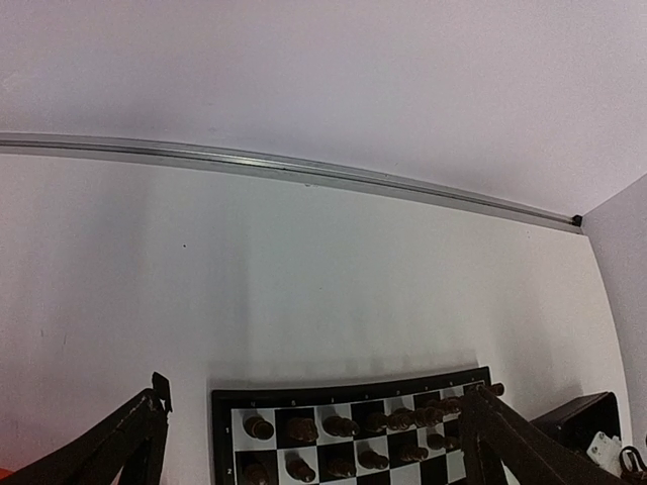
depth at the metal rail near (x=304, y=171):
15.2 inches
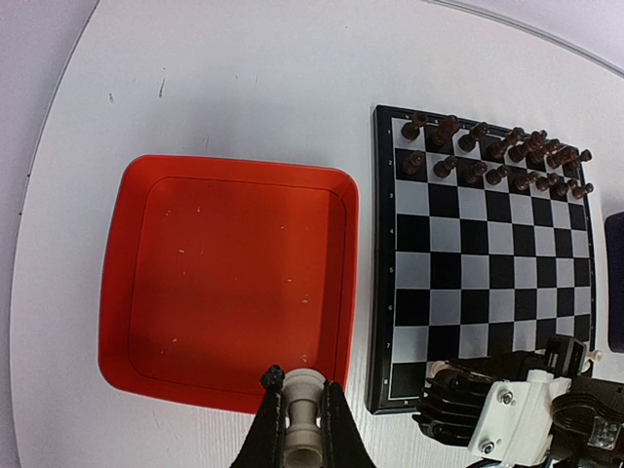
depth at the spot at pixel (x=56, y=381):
9.6 inches
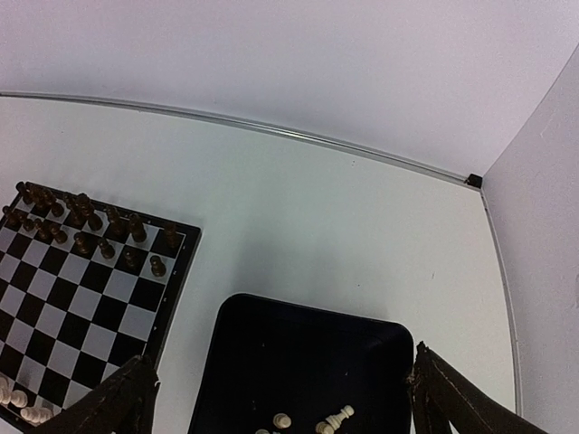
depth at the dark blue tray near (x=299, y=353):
11.6 inches
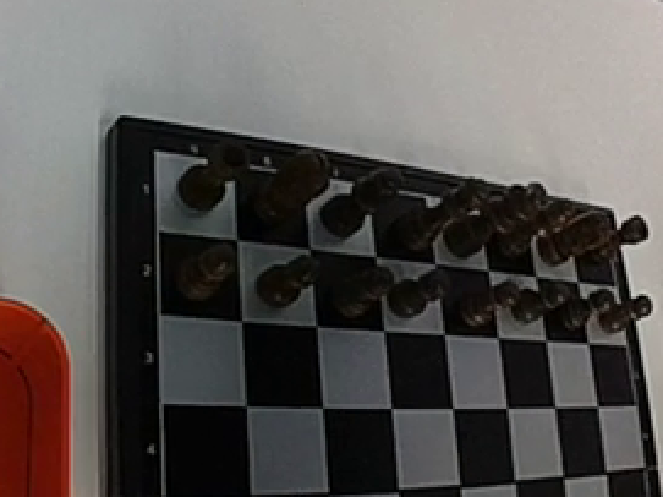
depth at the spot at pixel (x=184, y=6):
14.2 inches
